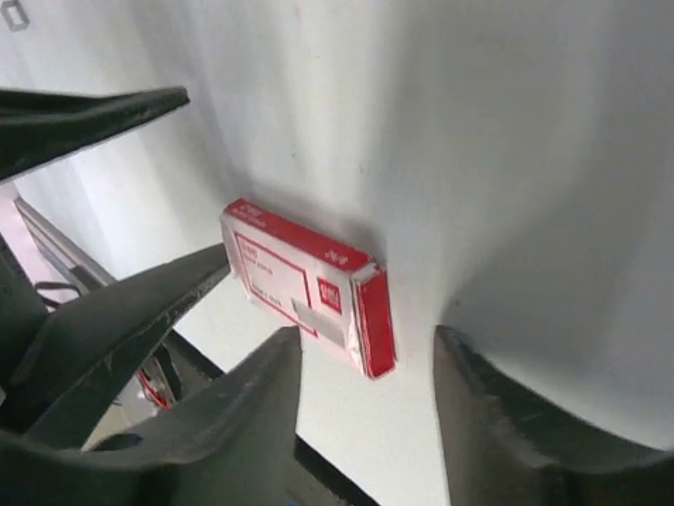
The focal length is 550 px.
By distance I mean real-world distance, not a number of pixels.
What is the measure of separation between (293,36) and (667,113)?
0.298 ft

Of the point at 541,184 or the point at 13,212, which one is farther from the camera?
the point at 13,212

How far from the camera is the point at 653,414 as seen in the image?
101 mm

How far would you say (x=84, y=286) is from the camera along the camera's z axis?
1.646ft

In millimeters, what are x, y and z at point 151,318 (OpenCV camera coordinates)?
(-59, 21, 180)

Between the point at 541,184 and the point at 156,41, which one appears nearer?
the point at 541,184

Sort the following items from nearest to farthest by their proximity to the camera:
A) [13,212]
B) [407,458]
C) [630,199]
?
[630,199] → [407,458] → [13,212]

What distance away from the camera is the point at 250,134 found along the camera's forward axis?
176mm

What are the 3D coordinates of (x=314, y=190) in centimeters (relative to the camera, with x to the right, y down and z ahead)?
(-0.6, -1.8, 16.1)

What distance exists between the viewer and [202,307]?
301 mm

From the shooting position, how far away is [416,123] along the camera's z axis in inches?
4.65

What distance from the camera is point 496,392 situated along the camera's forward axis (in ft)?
0.303

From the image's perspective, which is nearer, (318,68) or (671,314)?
(671,314)

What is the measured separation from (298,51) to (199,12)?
4.8 cm

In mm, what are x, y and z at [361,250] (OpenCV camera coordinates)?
(7, -1, 154)

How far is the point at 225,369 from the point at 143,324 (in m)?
0.152

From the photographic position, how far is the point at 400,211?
0.135m

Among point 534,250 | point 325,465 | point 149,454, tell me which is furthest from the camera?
point 325,465

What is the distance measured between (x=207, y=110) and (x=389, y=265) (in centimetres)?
9.0

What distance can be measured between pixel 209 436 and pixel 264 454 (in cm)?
1.9

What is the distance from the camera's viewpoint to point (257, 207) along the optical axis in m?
0.192

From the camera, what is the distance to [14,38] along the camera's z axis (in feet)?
1.164

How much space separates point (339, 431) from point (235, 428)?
0.156 m
